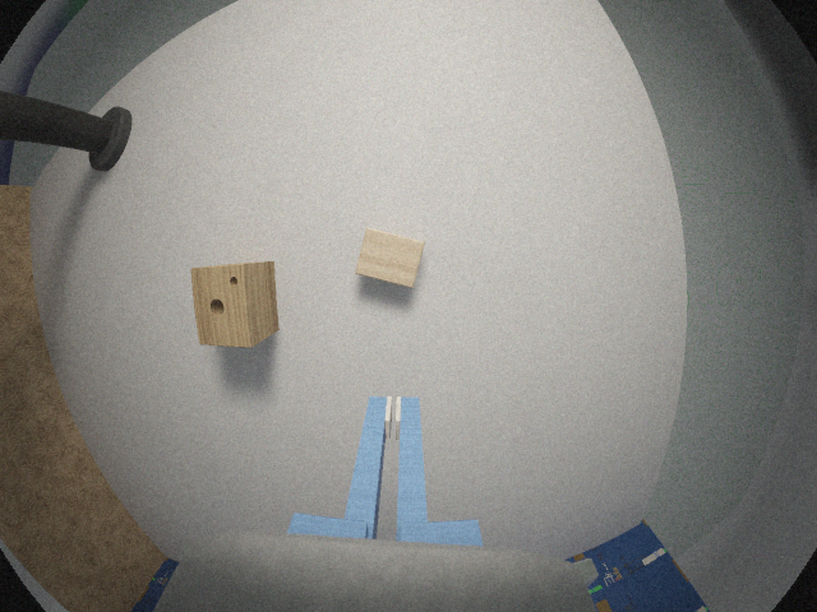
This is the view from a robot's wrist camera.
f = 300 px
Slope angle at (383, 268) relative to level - 0 degrees
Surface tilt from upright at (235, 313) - 90 degrees
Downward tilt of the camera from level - 80 degrees
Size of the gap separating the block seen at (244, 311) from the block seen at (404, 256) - 77 millimeters
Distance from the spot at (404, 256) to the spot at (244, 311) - 126 millimeters
